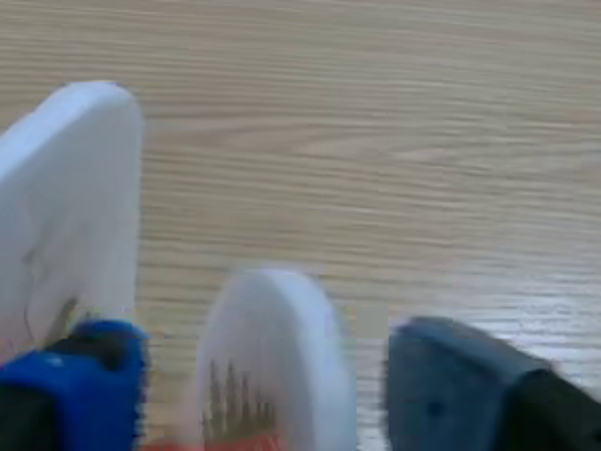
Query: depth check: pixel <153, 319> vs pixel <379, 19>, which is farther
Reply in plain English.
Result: Pixel <379, 19>, by depth.
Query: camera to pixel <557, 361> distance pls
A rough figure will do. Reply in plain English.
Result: Around 0.22 meters.
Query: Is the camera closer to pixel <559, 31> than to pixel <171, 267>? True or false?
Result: false
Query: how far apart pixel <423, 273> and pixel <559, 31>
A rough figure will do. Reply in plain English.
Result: Approximately 0.13 meters.
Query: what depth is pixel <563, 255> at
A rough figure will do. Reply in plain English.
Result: Its depth is about 0.25 meters.
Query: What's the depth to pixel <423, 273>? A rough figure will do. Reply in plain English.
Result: Depth: 0.23 meters.
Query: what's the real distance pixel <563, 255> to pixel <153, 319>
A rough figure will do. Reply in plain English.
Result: It comes to 0.13 meters.
